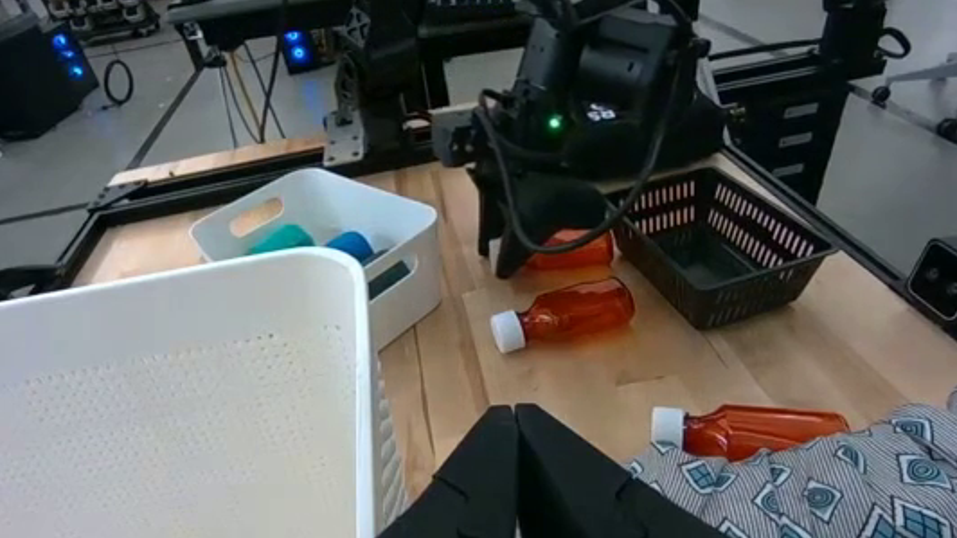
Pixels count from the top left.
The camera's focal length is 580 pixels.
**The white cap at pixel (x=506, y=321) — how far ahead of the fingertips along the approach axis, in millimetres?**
312 mm

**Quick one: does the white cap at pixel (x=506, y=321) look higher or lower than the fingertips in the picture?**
higher

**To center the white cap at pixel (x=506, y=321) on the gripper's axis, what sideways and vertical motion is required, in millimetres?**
right by 22 mm, down by 91 mm

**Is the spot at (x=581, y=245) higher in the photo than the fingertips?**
yes

